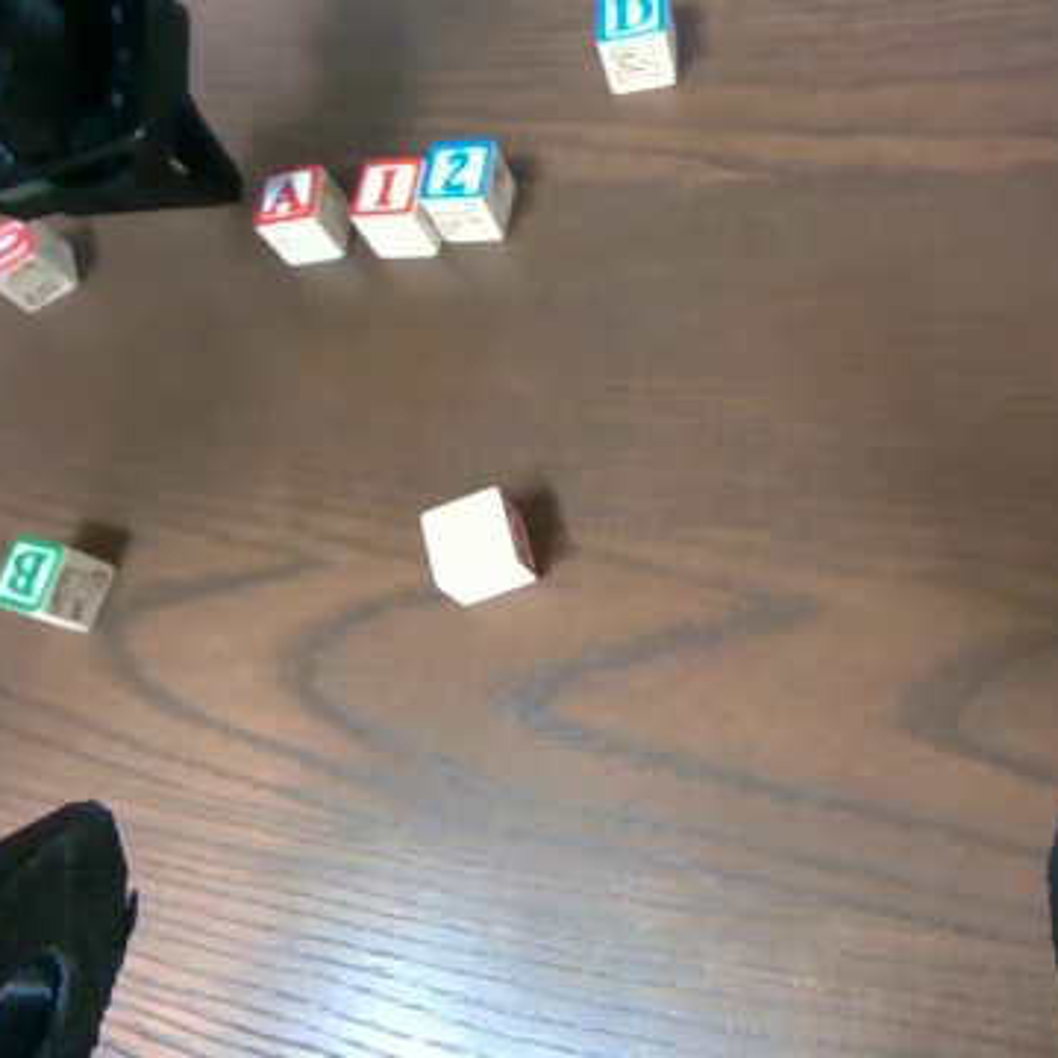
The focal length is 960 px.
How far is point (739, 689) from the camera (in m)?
0.328
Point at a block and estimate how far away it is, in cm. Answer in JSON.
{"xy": [480, 556], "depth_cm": 34.0}
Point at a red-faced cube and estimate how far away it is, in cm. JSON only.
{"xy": [395, 224], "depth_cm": 40.7}
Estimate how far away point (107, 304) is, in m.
0.469
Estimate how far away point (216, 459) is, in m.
0.419
